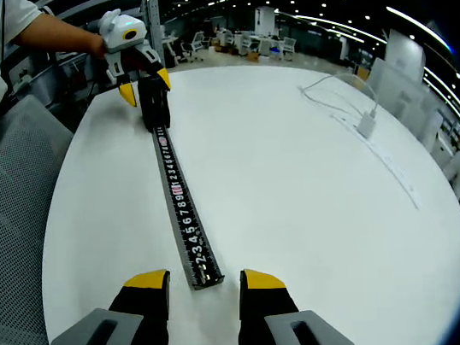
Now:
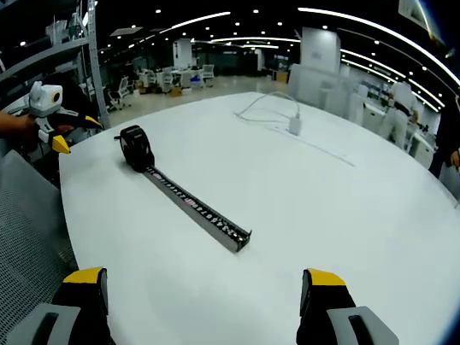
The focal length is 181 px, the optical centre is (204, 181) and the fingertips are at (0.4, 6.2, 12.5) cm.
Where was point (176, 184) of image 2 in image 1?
[176, 158]
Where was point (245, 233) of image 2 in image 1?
[216, 273]
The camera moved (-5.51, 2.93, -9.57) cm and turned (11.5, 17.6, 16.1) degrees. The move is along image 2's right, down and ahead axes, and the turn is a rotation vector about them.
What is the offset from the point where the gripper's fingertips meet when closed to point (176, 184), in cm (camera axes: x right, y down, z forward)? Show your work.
In image 1: (176, 158)
Lens distortion: small
With the camera's turn undone = (176, 158) rotated by (-11.5, -17.6, -16.1) degrees = (114, 212)
Disparity in x = 114 - 176 = -62 px
Pixels from centre = 114 - 204 = -90 px
Depth = (focal length × move right - pixels from centre × move ahead) / disparity = (181 × (-5.51) - (-90) × (-9.57)) / (-62) = (-997.31 - 861.3) / (-62) = -1858.61 / (-62) = 30.0 cm
Right of the camera = (x - centre x) × depth / focal length = (176 - 204) × 30.0 / 181 = -4.6 cm
Down from the camera = (y - centre y) × depth / focal length = (184 - 181) × 30.0 / 181 = 0.5 cm
From the fingertips = (right, down, depth) - fingertips = (-4.6, 0.5, 30.0) - (0.4, 6.2, 12.5) = (-5.0, -5.7, 17.5) cm
Would the fingertips close on that exact spot? no
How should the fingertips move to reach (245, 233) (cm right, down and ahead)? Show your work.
In image 1: (216, 273)
Lens distortion: small
With the camera's turn undone = (216, 273) rotated by (-11.5, -17.6, -16.1) degrees = (193, 325)
Disparity in y = 325 - 233 = 92 px
Pixels from centre = 325 - 181 = 144 px
Depth = (focal length × move down - pixels from centre × move ahead) / disparity = (181 × 2.93 - 144 × (-9.57)) / 92 = (530.33 - (-1378.08)) / 92 = 1908.41 / 92 = 20.7 cm
Right of the camera ≈ 4.9 cm
Down from the camera ≈ 6.3 cm
From the fingertips = (right, down, depth) - fingertips = (4.9, 6.3, 20.7) - (0.4, 6.2, 12.5) = (4.5, 0.1, 8.2) cm
Would the fingertips close on that exact spot? no
